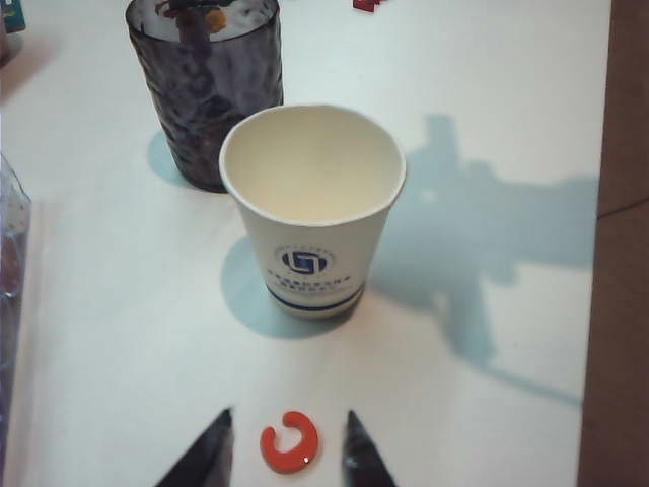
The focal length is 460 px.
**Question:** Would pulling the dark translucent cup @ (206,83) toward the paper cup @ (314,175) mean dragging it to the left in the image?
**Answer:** no

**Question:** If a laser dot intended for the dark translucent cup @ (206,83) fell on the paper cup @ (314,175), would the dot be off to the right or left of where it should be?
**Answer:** right

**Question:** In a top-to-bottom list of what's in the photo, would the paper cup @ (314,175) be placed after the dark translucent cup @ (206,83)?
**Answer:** yes

